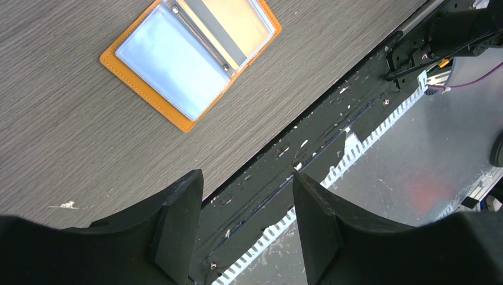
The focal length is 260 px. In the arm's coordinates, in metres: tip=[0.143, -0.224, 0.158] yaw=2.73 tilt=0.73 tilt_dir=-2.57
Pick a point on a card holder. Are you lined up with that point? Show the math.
Card holder: pixel (193, 41)
Spot straight below the gripper: (188, 127)
Error right in the picture ~ 0.008 m
Error up in the picture ~ 0.084 m
Picture right, in the arm's axes = (cos(yaw), sin(yaw)) = (cos(2.73), sin(2.73)) = (-0.916, 0.400)
Picture up, in the arm's axes = (-sin(yaw), cos(yaw)) = (-0.400, -0.916)
Move = error right * picture right + error up * picture up = 0.008 * (-0.916, 0.400) + 0.084 * (-0.400, -0.916) = (-0.041, -0.074) m
New position = tip + move = (0.143, -0.224) + (-0.041, -0.074) = (0.102, -0.298) m
Distance to move = sqrt((-0.041)**2 + (-0.074)**2) = 0.085 m
Lined up (within 0.02 m)? 0.085 >= 0.02, so no
